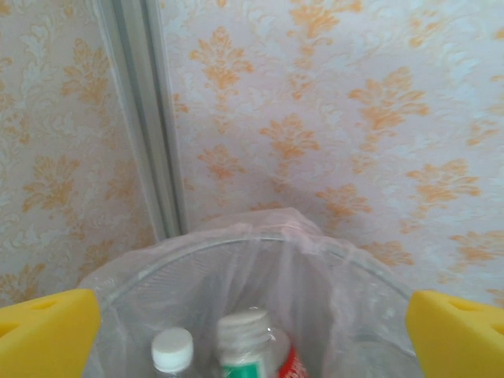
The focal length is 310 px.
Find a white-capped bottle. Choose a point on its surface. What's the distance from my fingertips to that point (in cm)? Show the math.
Where the fingertips would meet: at (252, 304), depth ≈ 9.4 cm
White-capped bottle: at (172, 348), depth ≈ 24.8 cm
Ahead = object depth - fingertip depth = 24.8 - 9.4 = 15.4 cm
Right of the fingertips ≈ -6.3 cm
Down from the fingertips ≈ 9.3 cm
Distance = √(ahead² + right² + down²) = √(15.4² + (-6.3)² + 9.3²) = 19.1 cm
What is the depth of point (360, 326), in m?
0.223
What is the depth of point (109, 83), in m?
0.273
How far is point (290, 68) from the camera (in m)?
0.253
